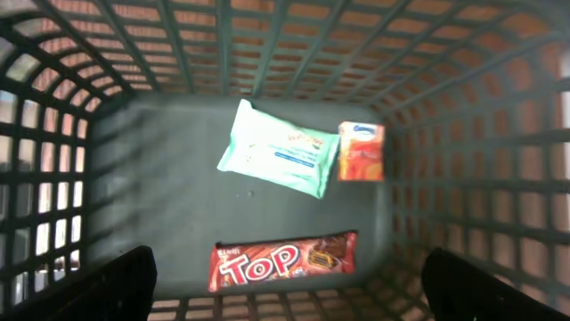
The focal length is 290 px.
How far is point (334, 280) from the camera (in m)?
0.361
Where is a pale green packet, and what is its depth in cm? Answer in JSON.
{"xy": [281, 159], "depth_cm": 34.3}
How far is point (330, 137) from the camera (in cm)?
36.0
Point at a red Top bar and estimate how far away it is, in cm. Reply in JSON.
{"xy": [285, 260], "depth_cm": 33.9}
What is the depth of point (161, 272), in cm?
32.7
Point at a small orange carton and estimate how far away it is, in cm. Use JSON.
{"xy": [361, 150], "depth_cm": 36.1}
